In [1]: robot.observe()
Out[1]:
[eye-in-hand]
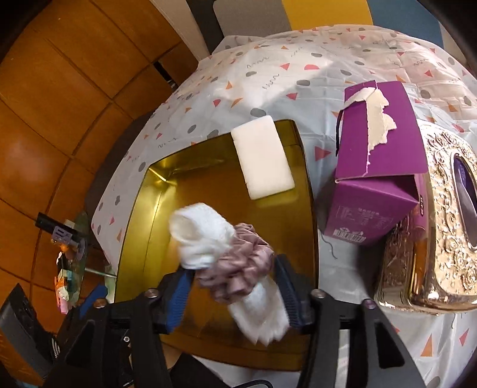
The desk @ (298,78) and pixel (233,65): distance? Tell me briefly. Close to 8.4 inches.
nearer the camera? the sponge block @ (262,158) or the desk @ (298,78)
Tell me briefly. It looks like the sponge block is nearer.
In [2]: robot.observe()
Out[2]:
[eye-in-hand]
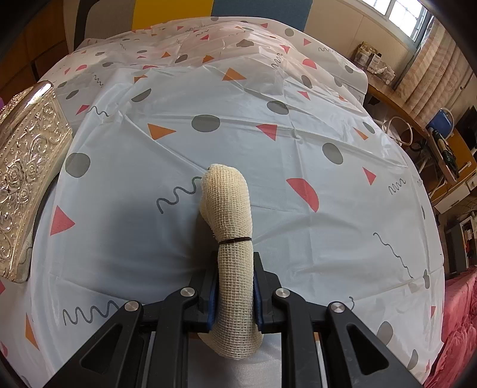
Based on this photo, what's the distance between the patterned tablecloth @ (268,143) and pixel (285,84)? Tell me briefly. I'd say 5.9 inches.
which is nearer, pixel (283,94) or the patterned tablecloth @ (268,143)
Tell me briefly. It's the patterned tablecloth @ (268,143).
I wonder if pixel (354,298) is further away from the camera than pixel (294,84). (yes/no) no
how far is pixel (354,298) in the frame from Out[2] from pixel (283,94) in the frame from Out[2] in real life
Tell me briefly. 10.8 inches or so.
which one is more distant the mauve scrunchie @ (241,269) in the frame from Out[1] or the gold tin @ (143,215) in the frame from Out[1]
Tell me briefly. The gold tin is deeper.
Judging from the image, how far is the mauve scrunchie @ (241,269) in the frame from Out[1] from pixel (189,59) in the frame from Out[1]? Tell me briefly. I get 61.2 inches.
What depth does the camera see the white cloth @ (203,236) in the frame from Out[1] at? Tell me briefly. Roughly 4.0 inches from the viewpoint.
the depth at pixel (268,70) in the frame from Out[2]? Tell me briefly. 8.6 inches.
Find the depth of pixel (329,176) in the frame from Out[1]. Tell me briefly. It's 8.4 inches away.
